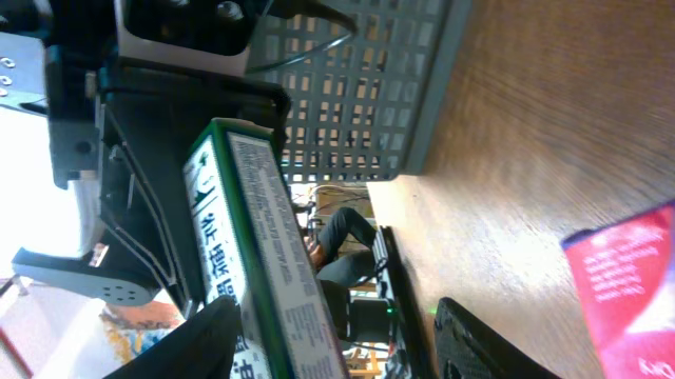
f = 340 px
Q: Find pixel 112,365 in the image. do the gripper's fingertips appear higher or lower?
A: higher
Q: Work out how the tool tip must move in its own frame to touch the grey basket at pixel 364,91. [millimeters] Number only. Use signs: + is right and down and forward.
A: (36, -1, 389)
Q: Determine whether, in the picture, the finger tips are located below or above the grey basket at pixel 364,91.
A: below
